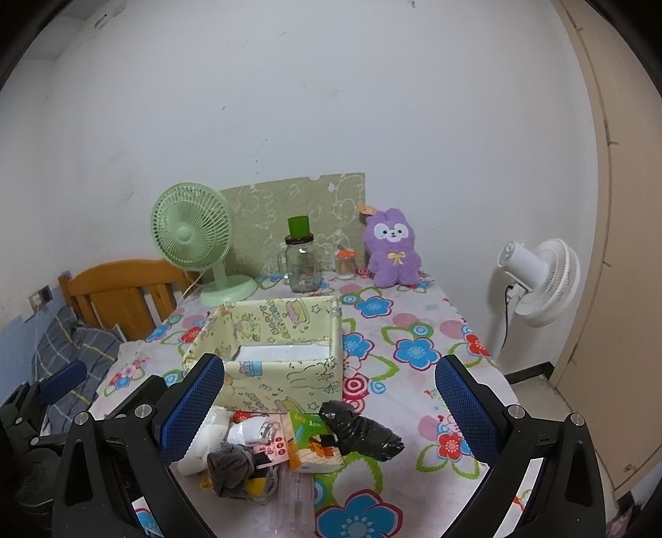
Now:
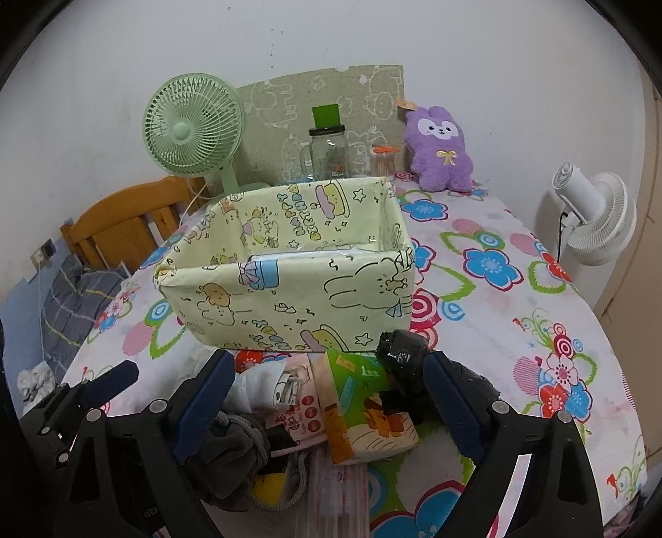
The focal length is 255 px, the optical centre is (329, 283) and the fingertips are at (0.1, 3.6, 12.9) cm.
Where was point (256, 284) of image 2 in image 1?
[249, 373]
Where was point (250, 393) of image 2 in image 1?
[245, 435]
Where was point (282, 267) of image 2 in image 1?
[264, 366]
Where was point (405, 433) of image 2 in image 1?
[334, 457]
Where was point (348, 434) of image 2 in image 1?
[298, 453]
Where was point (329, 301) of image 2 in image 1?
[290, 384]
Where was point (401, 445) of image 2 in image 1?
[330, 462]
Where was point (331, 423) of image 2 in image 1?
[290, 448]
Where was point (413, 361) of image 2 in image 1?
[336, 417]
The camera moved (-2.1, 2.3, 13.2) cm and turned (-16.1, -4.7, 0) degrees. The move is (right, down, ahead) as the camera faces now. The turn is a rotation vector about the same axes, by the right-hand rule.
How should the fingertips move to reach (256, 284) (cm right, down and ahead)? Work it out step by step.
Match in image 1: (249, 373)
Lens distortion: too large to triangulate
Estimated depth ≈ 16.2 cm
Right of the camera ≈ -4.8 cm
Down from the camera ≈ 0.1 cm
From the fingertips = (right, down, depth) - fingertips = (-4.8, 0.1, 16.2) - (0.1, 3.6, 12.9) = (-4.9, -3.5, 3.3) cm
Would closing now pinch that exact spot? no
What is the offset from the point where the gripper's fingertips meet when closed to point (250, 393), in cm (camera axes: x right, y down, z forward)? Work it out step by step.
Match in image 1: (245, 435)
Lens distortion: too large to triangulate
Estimated depth ≈ 15.5 cm
Right of the camera ≈ -5.3 cm
Down from the camera ≈ 7.4 cm
From the fingertips = (right, down, depth) - fingertips = (-5.3, 7.4, 15.5) - (0.1, 3.6, 12.9) = (-5.4, 3.8, 2.6) cm
Would closing now pinch that exact spot? no
